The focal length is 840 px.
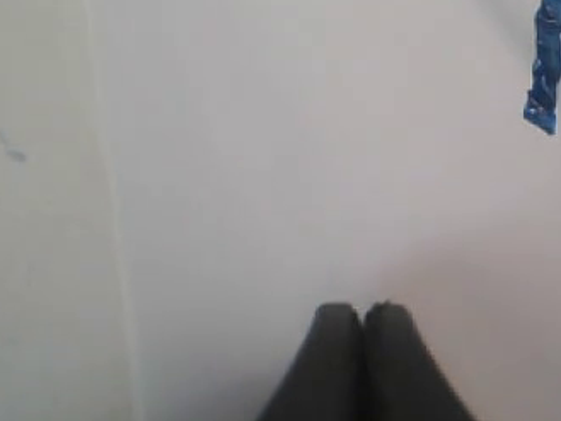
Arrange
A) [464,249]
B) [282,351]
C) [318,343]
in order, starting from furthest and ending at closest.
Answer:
[464,249]
[282,351]
[318,343]

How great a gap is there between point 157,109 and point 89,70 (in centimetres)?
1.2

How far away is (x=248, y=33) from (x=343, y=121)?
0.90 inches

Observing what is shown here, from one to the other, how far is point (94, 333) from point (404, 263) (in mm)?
52

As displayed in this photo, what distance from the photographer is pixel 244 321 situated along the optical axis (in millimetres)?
126

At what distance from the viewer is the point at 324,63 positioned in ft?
0.491

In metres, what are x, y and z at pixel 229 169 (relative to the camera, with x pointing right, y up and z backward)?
(-0.008, 0.007, -0.134)

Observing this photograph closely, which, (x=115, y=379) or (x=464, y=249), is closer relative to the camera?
(x=115, y=379)

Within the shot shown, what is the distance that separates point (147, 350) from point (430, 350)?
0.046m

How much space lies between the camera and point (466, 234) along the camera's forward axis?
0.148m

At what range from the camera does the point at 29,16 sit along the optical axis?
131mm

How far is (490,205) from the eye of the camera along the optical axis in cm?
15.3

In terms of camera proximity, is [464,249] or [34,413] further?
[464,249]

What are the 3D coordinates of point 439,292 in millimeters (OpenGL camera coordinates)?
(27, -14, -142)

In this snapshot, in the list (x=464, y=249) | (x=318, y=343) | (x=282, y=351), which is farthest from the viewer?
(x=464, y=249)

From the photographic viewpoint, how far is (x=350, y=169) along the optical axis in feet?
0.470

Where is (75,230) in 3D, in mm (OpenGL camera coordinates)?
(-29, -3, -122)

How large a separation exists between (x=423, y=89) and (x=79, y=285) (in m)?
0.074

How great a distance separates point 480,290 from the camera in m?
0.145

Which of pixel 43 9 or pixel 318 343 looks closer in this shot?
pixel 318 343

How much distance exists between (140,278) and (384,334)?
0.038m

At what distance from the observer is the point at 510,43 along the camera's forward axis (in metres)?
0.171

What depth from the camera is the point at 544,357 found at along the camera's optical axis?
14.6 cm
